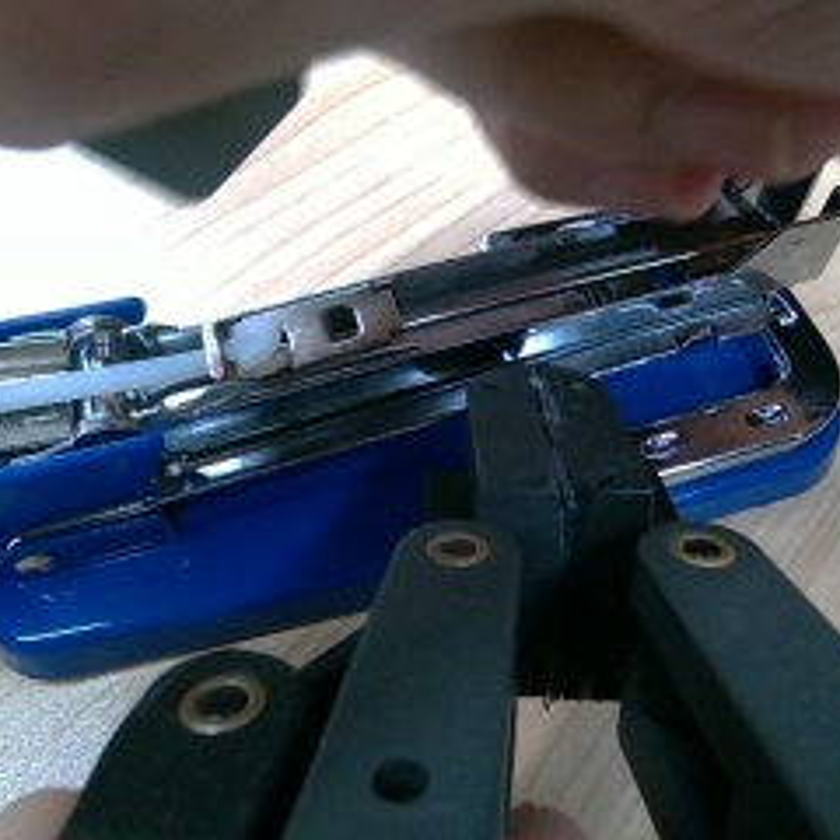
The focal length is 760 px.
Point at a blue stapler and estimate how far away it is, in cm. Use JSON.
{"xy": [180, 470], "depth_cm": 9.8}
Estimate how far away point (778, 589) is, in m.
0.060
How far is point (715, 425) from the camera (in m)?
0.113
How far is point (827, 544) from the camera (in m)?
0.121
